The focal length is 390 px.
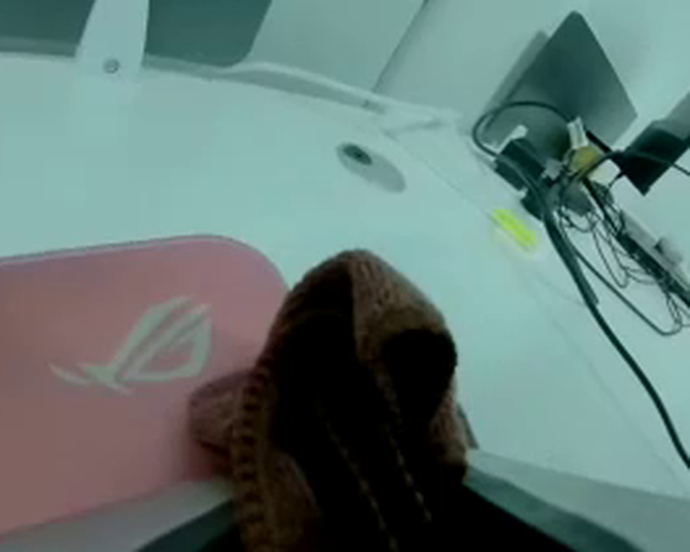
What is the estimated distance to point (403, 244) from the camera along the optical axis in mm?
262

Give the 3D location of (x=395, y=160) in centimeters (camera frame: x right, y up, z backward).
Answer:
(4.7, 10.9, -36.0)

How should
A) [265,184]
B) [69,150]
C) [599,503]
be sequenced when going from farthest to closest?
[265,184] → [69,150] → [599,503]

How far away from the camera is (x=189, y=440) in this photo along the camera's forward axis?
11.8cm

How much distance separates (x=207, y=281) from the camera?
16.0cm

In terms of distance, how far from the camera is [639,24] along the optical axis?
2.233ft

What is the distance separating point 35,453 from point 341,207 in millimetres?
209

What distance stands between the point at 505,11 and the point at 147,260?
26.50 inches

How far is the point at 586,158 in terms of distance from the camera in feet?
2.68

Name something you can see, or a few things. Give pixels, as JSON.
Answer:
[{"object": "cloth", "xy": [341, 417]}]

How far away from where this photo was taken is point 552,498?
70 millimetres

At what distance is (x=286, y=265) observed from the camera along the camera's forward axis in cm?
19.3

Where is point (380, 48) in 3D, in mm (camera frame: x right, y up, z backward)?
(60, 422, -666)

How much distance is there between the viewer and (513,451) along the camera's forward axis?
6.92 inches

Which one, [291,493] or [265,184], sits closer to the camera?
[291,493]

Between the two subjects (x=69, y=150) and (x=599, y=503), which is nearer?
(x=599, y=503)

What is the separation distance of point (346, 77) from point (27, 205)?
651 millimetres

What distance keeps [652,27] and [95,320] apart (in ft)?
4.04
